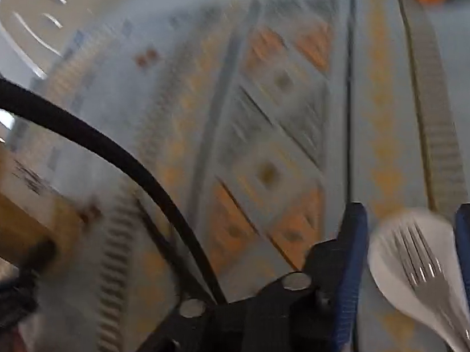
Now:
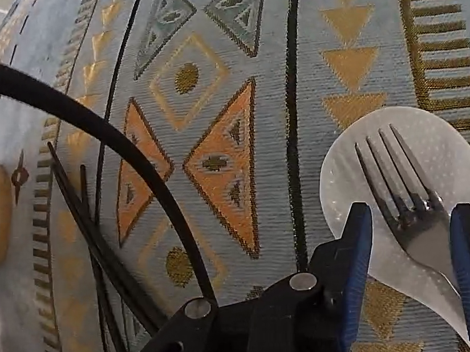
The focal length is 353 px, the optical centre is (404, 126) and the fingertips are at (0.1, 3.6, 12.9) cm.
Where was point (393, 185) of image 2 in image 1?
[413, 257]
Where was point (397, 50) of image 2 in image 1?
[417, 171]
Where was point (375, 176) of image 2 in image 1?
[403, 252]
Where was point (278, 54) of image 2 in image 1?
[338, 168]
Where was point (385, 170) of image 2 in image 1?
[409, 248]
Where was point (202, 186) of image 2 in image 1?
[283, 250]
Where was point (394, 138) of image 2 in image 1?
[415, 226]
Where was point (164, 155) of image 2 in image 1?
[250, 224]
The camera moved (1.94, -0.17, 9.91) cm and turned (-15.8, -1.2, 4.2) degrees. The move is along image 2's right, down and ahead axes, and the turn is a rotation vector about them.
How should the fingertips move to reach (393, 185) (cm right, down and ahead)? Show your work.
Match in image 1: (413, 257)
Lens distortion: too large to triangulate
Estimated depth ≈ 13.7 cm
Right of the camera = (x - centre x) * depth / focal length = (393 - 404) * 13.7 / 353 = -0.4 cm
Down from the camera = (y - centre y) * depth / focal length = (185 - 126) * 13.7 / 353 = 2.3 cm
From the fingertips = (right, down, depth) - fingertips = (-0.4, 2.3, 13.7) - (0.1, 3.6, 12.9) = (-0.5, -1.3, 0.8) cm
Is that point where the fingertips would close? maybe
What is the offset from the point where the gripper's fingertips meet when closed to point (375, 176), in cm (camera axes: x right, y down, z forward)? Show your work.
Match in image 1: (403, 252)
Lens distortion: small
With the camera's turn undone = (403, 252) rotated by (15.8, 1.2, -4.2) degrees = (416, 149)
Shift in x = 416 - 375 = 41 px
Pixels from centre = 416 - 404 = 12 px
Depth = (focal length * move right - pixels from centre * move ahead) / shift = (353 * 1.94 - 12 * 9.91) / 41 = (684.82 - 118.92) / 41 = 565.9 / 41 = 13.8 cm
Right of the camera = (x - centre x) * depth / focal length = (375 - 404) * 13.8 / 353 = -1.1 cm
Down from the camera = (y - centre y) * depth / focal length = (176 - 126) * 13.8 / 353 = 2.0 cm
From the fingertips = (right, down, depth) - fingertips = (-1.1, 2.0, 13.8) - (0.1, 3.6, 12.9) = (-1.2, -1.6, 0.9) cm
Is that point where the fingertips would close? maybe
